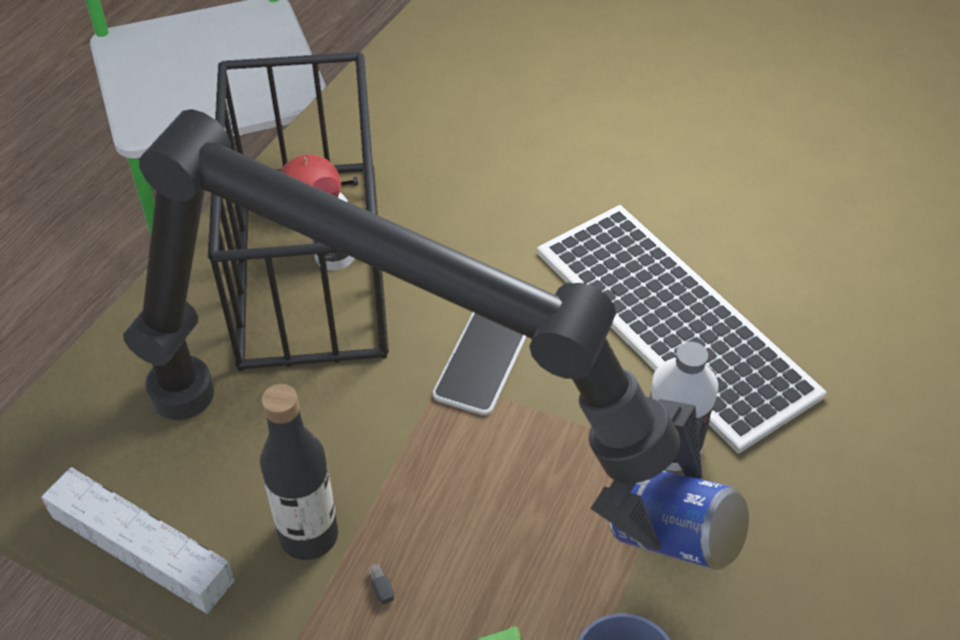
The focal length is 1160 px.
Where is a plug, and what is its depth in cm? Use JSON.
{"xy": [381, 585], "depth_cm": 112.3}
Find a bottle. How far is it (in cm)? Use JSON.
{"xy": [296, 479], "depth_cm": 104.7}
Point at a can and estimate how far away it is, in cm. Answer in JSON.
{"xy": [693, 519], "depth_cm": 100.7}
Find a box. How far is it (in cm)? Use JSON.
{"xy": [139, 540], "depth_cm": 112.3}
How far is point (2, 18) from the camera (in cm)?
331.5
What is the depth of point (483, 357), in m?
1.311
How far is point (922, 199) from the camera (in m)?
1.493
